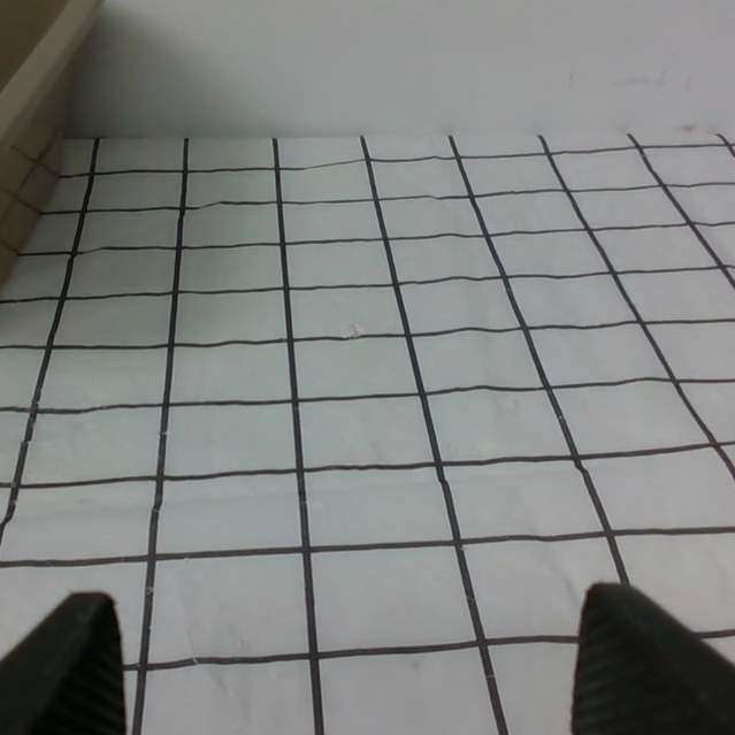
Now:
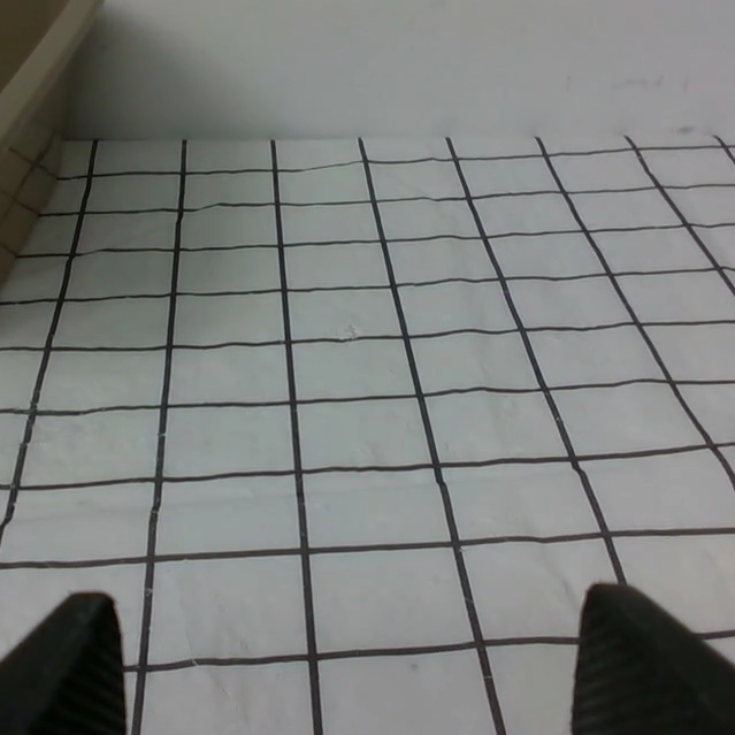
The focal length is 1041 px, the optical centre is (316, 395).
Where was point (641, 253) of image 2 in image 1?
[644, 251]
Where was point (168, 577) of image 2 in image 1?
[169, 576]
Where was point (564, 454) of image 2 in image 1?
[566, 453]
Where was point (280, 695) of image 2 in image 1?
[281, 694]
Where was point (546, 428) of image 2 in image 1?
[549, 427]
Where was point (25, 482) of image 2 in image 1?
[26, 480]
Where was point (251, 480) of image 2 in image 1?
[252, 478]
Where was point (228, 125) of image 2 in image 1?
[229, 123]
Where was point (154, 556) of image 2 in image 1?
[155, 554]
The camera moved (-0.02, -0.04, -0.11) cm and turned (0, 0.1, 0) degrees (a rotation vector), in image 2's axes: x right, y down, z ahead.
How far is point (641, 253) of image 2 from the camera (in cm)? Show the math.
Match in image 1: (644, 251)
Lens distortion: small
With the camera's turn undone = (644, 251) rotated by (0, -0.1, 0) degrees = (642, 251)
Parallax in y = 251 - 253 = -2 px, too small to triangulate
Depth ≈ 48.0 cm
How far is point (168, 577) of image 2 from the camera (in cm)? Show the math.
Match in image 1: (169, 576)
Lens distortion: small
With the camera's turn undone = (169, 576) rotated by (0, -0.1, 0) degrees = (167, 576)
Parallax in x = 167 - 168 = -1 px, too small to triangulate
Depth ≈ 32.1 cm
